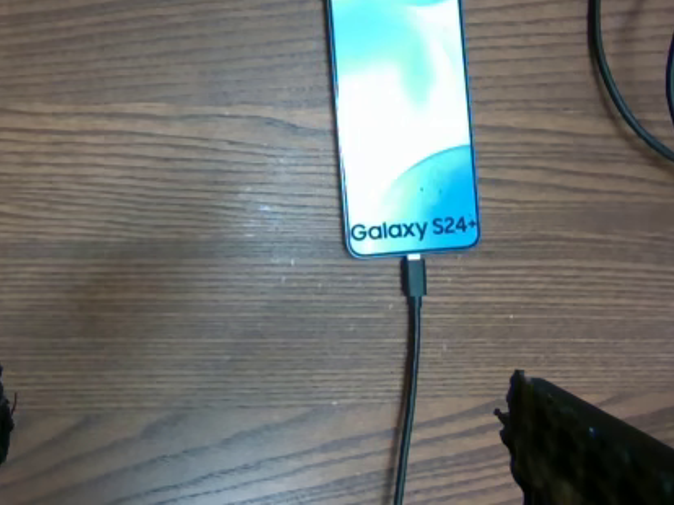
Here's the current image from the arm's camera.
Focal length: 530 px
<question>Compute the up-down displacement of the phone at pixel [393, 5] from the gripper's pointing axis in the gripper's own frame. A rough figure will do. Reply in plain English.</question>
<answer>In the eye-in-hand camera, the up/down gap between the gripper's aim and the phone is 5 centimeters up.</answer>
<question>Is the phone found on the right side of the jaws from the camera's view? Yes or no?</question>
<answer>Yes.</answer>
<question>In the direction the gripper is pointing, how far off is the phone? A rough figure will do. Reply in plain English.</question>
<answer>The forward distance from the fingertips along the gripper's pointing direction to the phone is 24 centimeters.</answer>
